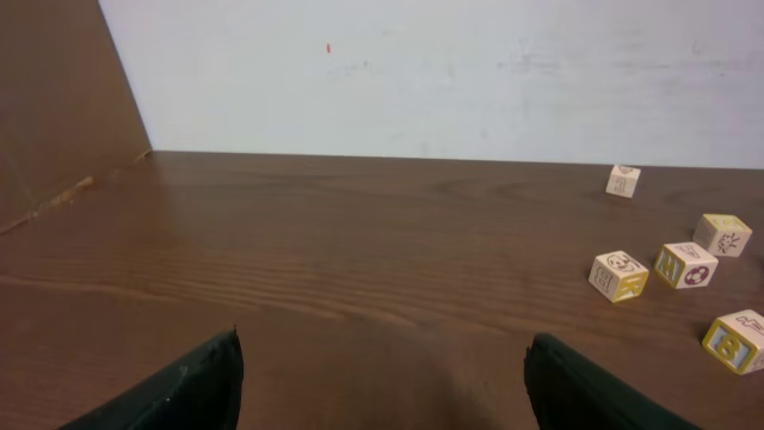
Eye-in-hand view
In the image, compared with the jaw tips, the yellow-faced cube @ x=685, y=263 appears higher.
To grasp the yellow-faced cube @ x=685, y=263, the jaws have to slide right.
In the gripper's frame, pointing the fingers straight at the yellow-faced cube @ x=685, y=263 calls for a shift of 10 in right and 4 in down.
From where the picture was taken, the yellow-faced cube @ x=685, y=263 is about 13 in away.
